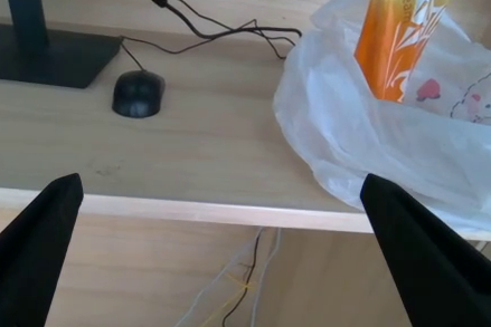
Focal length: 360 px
Input: Which lies at the greater depth: the orange bottle or the bag?
A: the bag B: the orange bottle
Output: B
Input: is the black mouse thinner than 2 cm across
A: Yes B: No
Output: B
Input: Give the 3D distance separating the bag at (460, 143) and the black mouse at (139, 87).
A: 28 cm B: 49 cm
Output: A
